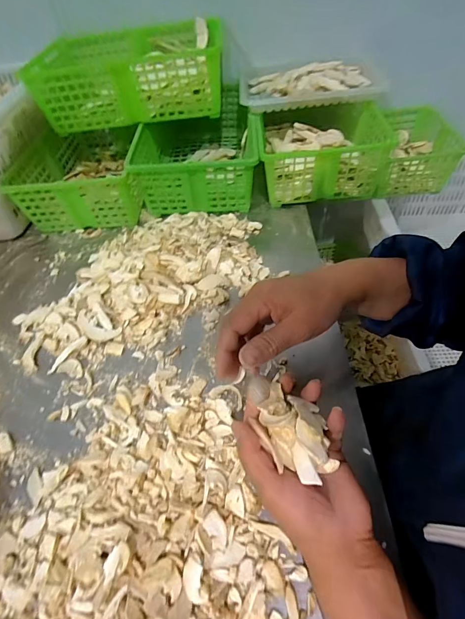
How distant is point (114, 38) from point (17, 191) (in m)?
0.401

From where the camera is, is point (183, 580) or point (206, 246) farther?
point (206, 246)

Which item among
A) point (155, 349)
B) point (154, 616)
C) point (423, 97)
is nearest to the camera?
point (154, 616)

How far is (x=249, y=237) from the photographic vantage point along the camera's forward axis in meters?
0.554

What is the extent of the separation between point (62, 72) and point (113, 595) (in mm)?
706

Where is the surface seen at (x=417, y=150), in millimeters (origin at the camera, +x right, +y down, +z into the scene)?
(434, -375, 761)

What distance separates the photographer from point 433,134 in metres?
0.801

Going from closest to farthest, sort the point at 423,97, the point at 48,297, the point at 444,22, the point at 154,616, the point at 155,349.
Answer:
1. the point at 154,616
2. the point at 155,349
3. the point at 48,297
4. the point at 444,22
5. the point at 423,97

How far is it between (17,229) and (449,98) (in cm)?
97.4

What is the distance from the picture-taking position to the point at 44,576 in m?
0.289

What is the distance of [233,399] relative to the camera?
1.237 feet

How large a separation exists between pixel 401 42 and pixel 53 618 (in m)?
0.946

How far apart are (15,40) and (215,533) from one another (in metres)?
1.032

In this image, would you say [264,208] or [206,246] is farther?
[264,208]

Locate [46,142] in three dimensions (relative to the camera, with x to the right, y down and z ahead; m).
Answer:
(-0.376, -0.339, 0.663)

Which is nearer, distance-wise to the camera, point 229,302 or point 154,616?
point 154,616

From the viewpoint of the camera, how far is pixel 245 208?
59.0cm

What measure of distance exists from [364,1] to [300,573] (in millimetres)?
746

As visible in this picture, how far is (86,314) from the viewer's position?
0.452m

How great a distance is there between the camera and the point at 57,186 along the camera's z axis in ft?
1.728

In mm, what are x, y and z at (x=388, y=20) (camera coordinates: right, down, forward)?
(265, -492, 546)

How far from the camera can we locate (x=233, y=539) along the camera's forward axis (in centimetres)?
29.6

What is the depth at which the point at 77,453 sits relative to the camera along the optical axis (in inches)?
14.12
